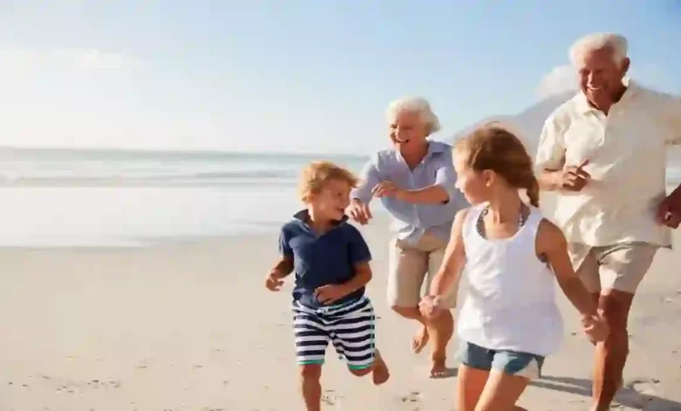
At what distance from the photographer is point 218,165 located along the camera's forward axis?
842 inches

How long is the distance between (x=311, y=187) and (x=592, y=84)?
122cm

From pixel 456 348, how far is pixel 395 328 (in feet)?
1.89

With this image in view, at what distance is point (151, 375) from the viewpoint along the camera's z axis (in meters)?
4.14

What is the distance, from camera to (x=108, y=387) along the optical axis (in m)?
3.97

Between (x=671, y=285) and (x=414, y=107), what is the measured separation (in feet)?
10.7

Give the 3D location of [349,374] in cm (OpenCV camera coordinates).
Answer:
(5, 85, 424)

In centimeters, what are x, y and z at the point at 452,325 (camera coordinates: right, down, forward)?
(57, 61, 430)

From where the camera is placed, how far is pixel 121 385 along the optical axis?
4000 mm

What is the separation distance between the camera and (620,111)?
3.47 metres

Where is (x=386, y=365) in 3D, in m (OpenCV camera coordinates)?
(0.22, 0.76, 4.02)

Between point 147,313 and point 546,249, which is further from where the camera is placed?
point 147,313

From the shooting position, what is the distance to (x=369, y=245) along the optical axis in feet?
27.3

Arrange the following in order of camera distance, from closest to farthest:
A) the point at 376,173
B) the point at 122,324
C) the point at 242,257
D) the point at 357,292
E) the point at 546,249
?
the point at 546,249, the point at 357,292, the point at 376,173, the point at 122,324, the point at 242,257

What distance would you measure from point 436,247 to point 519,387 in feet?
4.98

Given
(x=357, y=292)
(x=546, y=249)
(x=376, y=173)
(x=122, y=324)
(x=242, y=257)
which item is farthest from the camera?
(x=242, y=257)

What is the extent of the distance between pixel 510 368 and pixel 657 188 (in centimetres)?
128

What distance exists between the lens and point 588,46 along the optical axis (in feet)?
11.3

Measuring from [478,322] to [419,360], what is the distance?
176 cm

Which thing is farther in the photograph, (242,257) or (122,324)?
(242,257)

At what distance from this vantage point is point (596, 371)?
3525 millimetres

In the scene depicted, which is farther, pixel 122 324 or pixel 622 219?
pixel 122 324

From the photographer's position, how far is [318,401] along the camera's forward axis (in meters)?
3.40
